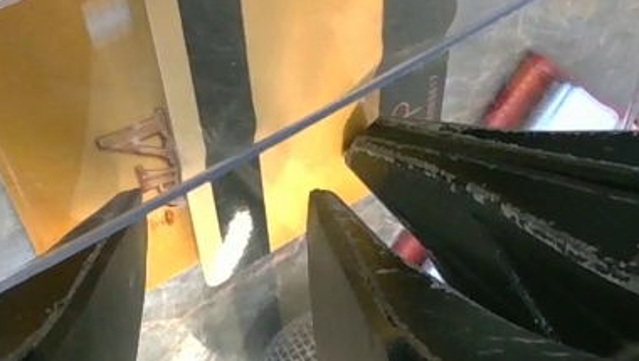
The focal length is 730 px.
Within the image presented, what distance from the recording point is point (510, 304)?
15.7 cm

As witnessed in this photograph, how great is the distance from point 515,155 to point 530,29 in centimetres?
10.4

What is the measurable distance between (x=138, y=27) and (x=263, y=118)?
0.038m

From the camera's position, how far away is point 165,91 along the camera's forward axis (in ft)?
0.475

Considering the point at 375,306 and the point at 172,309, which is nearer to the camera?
the point at 375,306

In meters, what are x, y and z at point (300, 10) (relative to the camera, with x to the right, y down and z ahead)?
(-0.004, -0.036, 0.154)

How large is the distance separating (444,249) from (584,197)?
40 mm

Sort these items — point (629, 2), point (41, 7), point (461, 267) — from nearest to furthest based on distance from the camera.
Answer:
point (41, 7), point (461, 267), point (629, 2)

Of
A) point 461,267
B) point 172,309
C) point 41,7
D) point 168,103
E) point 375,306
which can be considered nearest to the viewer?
point 375,306

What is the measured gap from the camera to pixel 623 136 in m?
0.143

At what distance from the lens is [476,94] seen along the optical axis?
0.788 ft

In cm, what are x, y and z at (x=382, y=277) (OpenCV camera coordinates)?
(0.8, 1.3, 10.2)

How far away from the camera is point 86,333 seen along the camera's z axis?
0.280 ft

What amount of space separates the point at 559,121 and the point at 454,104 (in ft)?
0.156

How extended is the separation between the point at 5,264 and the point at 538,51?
0.593 feet

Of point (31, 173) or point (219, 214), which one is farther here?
point (219, 214)

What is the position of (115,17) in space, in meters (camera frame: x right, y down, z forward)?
(-0.038, -0.031, 0.131)

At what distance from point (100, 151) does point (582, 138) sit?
0.313ft

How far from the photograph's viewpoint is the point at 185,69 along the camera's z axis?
0.144 metres

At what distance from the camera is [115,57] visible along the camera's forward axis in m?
0.136

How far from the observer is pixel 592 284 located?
5.00 inches

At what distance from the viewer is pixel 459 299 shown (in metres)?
0.097
